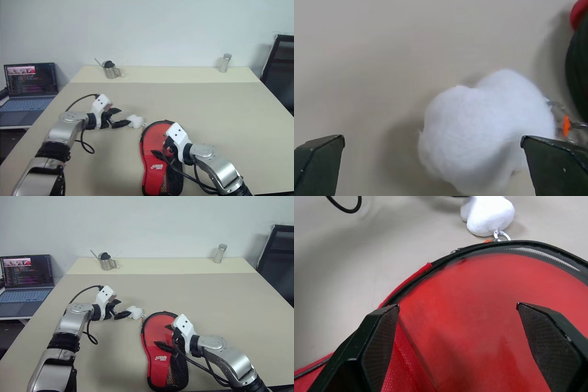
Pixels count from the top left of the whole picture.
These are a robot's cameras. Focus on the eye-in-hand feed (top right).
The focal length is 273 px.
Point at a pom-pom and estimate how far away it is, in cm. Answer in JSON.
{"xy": [487, 130], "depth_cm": 10.9}
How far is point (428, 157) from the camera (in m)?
0.124
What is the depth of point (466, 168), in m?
0.113
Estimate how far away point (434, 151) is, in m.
0.117
